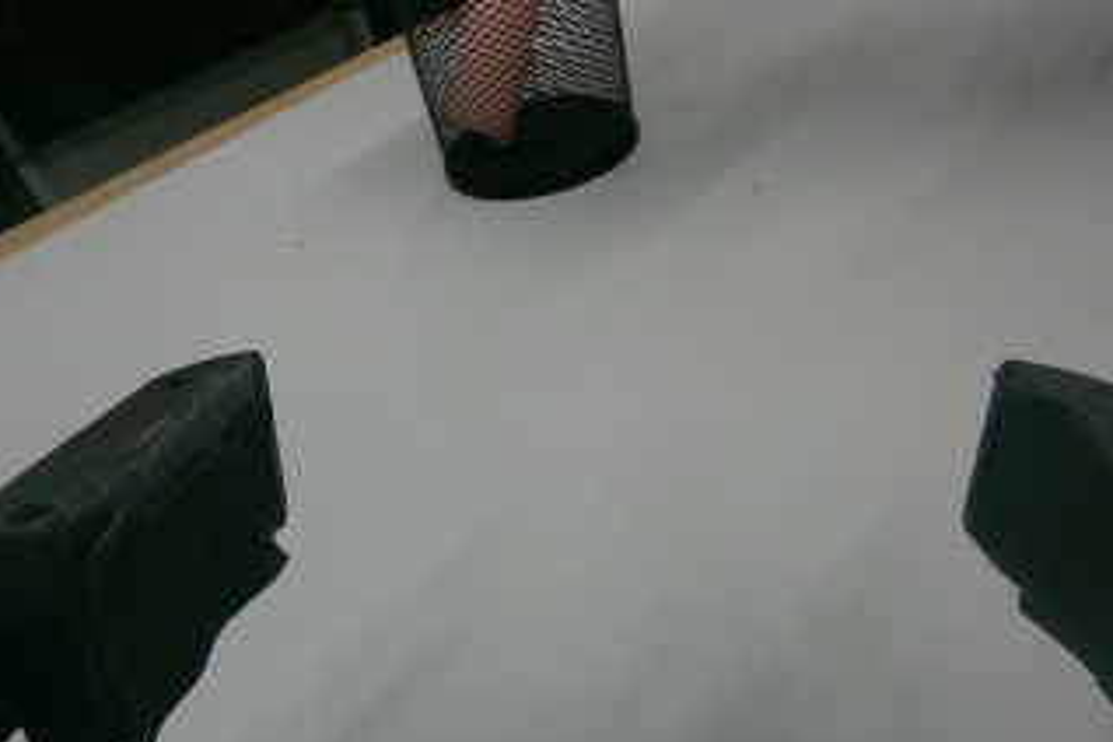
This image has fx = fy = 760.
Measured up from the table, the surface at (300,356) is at zero centimetres.
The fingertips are seven centimetres off the table.
